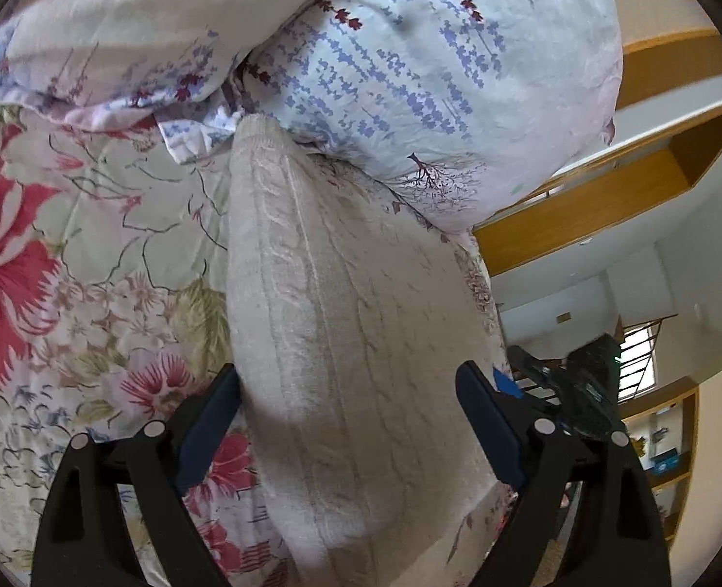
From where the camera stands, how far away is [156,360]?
9.1cm

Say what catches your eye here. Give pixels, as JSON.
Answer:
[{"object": "floral bedsheet", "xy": [61, 272]}, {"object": "cream cable-knit sweater", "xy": [348, 340]}]

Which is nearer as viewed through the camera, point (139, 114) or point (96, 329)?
point (96, 329)

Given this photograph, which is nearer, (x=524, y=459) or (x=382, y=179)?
(x=524, y=459)

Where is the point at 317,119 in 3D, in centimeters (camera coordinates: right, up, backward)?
(-2.9, 11.8, -17.6)

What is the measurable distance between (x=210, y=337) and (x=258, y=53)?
0.565ft

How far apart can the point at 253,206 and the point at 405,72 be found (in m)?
0.143

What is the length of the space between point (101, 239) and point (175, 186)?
46mm

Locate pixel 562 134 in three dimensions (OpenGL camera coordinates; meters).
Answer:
(0.233, 0.179, -0.246)

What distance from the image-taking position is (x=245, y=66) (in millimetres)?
141

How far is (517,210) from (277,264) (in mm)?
1699

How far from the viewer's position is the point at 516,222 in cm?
147.9

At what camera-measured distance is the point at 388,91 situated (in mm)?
170

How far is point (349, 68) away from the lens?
0.488 ft

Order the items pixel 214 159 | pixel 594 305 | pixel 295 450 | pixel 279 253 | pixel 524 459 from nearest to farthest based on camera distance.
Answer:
pixel 524 459 < pixel 295 450 < pixel 279 253 < pixel 214 159 < pixel 594 305

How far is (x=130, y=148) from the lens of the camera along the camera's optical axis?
9.7 centimetres

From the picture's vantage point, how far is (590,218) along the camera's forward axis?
1199mm

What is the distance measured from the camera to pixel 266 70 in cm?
14.3
